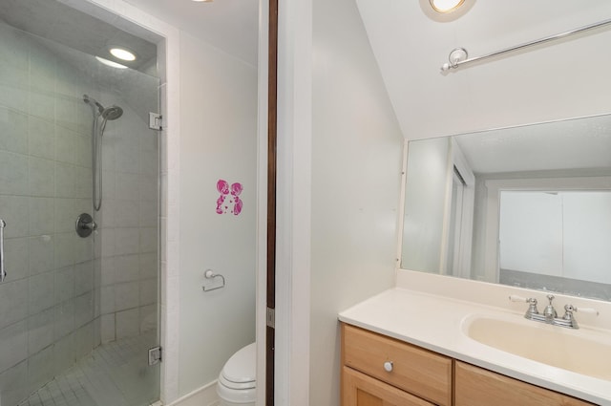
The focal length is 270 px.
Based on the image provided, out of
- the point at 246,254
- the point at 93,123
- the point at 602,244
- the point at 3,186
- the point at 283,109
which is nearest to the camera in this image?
the point at 283,109

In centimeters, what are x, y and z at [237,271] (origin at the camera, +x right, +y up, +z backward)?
(-51, -52, -203)

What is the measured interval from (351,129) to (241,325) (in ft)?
5.48

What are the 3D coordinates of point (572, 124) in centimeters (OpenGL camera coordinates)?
(118, 35, -120)

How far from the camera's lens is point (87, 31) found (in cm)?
155

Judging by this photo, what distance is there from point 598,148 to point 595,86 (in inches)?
10.1

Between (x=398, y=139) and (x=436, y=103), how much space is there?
0.27 meters

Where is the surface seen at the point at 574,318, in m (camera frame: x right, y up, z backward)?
(1.10, -0.47, -1.11)

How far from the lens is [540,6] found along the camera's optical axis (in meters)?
1.03

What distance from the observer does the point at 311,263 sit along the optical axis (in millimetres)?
1030

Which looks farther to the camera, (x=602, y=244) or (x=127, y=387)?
(x=127, y=387)

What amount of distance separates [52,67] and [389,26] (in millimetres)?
1813

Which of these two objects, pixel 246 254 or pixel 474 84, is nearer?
pixel 474 84

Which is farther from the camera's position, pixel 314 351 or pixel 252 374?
pixel 252 374

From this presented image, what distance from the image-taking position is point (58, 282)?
1579 millimetres

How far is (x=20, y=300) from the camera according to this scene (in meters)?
1.42

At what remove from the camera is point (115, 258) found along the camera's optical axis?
1718 millimetres

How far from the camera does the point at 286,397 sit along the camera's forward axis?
3.10 ft

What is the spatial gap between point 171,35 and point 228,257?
1.47 m

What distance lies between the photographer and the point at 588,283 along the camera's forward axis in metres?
1.14

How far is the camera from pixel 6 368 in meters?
1.38

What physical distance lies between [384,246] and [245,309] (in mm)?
1232

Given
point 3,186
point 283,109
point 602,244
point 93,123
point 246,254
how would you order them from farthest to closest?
1. point 246,254
2. point 93,123
3. point 3,186
4. point 602,244
5. point 283,109
